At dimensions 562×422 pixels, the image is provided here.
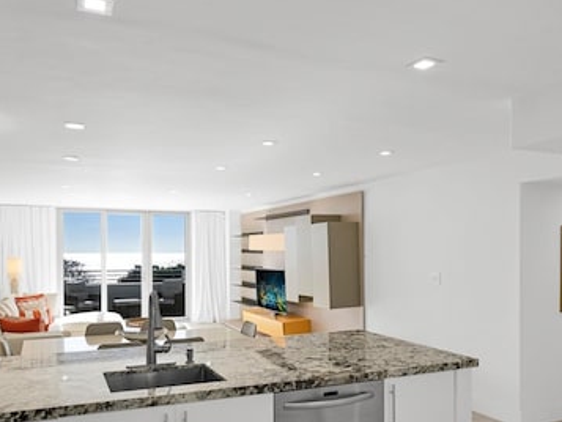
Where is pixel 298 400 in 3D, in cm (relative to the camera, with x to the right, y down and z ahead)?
(7, 85, 218)

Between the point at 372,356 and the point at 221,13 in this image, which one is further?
the point at 372,356

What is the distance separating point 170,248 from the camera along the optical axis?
9.95m

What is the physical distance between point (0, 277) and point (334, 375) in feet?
25.9

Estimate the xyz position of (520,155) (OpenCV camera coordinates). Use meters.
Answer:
(1.95, -0.44, 4.32)

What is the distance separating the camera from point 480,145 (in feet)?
13.7

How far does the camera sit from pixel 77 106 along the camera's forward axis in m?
2.93

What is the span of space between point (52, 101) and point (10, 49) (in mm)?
720

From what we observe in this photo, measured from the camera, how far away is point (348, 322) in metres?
6.47

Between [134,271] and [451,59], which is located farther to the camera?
[134,271]

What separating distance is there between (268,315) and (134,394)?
6.28 metres

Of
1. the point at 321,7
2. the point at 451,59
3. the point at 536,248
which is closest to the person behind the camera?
the point at 321,7

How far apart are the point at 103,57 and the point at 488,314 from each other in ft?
12.6

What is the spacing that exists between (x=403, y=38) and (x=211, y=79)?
0.94 metres

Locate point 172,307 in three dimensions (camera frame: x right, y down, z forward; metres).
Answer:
(-2.22, 1.97, 9.93)

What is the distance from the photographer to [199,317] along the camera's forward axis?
32.4ft

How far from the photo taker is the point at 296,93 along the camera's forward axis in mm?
2780

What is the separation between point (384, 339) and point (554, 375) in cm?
228

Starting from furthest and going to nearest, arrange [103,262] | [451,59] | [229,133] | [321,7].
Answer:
[103,262] → [229,133] → [451,59] → [321,7]

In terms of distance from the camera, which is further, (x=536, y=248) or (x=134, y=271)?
(x=134, y=271)

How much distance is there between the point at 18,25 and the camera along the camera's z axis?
6.30 feet

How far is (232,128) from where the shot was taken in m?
3.48

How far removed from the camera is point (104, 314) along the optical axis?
7.60 meters
